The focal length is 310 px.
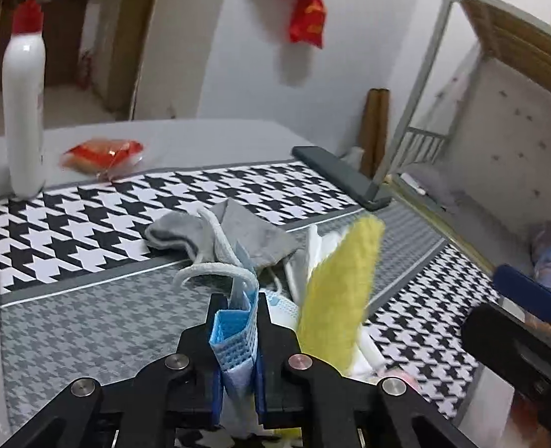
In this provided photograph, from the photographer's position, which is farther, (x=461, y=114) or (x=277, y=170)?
(x=461, y=114)

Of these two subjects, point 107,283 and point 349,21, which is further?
point 349,21

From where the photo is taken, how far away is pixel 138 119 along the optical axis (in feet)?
5.925

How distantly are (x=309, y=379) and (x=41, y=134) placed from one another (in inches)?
11.02

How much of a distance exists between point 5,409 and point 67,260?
12.1 cm

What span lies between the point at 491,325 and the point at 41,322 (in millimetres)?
220

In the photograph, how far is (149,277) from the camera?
0.655 ft

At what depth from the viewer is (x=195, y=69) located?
1.242 meters

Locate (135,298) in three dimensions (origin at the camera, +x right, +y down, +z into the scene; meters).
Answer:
(-0.090, 0.049, 0.181)

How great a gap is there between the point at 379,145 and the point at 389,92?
0.446 m

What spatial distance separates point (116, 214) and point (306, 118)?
1.702 m

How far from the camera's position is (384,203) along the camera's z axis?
425 millimetres

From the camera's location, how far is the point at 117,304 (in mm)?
172

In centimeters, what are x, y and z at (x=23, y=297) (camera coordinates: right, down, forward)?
(-16.0, 4.9, 14.3)

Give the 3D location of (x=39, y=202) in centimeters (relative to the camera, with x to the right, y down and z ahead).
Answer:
(-20.9, -1.9, 21.4)

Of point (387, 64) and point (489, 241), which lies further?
point (387, 64)

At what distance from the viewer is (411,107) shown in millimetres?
1206

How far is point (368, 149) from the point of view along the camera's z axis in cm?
222.5

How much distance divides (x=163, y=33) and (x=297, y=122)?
0.950 m

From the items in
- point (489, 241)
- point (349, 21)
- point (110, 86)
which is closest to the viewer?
point (489, 241)

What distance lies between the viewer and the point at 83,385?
0.196ft

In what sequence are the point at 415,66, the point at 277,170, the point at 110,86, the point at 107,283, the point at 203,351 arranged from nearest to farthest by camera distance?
the point at 203,351 < the point at 107,283 < the point at 277,170 < the point at 415,66 < the point at 110,86

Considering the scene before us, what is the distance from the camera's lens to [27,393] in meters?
0.101
